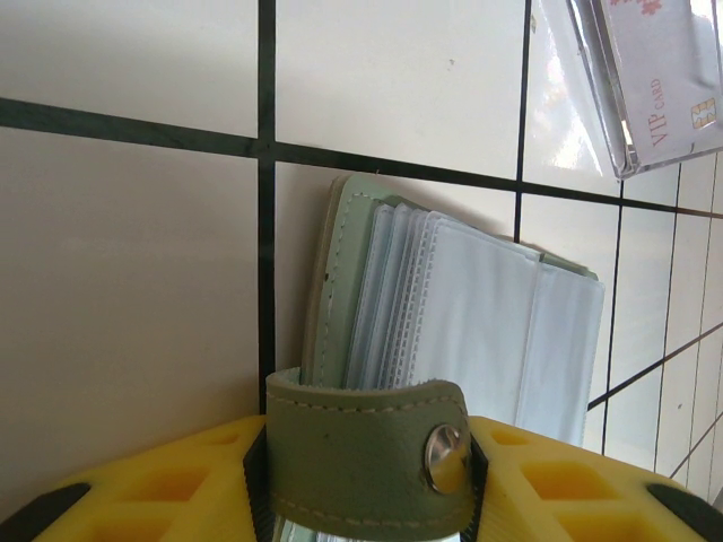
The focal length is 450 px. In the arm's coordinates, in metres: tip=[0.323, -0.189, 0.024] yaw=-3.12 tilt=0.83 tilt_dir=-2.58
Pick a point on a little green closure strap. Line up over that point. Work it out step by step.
Little green closure strap: pixel (347, 462)
Going straight down, the gripper lands at: (318, 414)
Offset right in the image ≈ -0.018 m, ignoring height (the point only appears right of the landing spot because of the viewpoint)
Offset up in the image ≈ 0.005 m, ignoring height (the point only appears below the landing spot because of the viewpoint)
Image right, in the arm's axes = (cos(yaw), sin(yaw)) = (cos(-3.12), sin(-3.12)) = (-1.000, -0.022)
Image up, in the arm's axes = (-sin(yaw), cos(yaw)) = (0.022, -1.000)
Move = offset right × image right + offset up × image up = -0.018 × (-1.000, -0.022) + 0.005 × (0.022, -1.000) = (0.018, -0.005) m
Goal = tip + move = (0.323, -0.189) + (0.018, -0.005) = (0.341, -0.194) m
Distance to move = √(0.018² + (-0.005)²) = 0.019 m
Lined up before the move (within 0.02 m)? 0.019 < 0.02, so yes
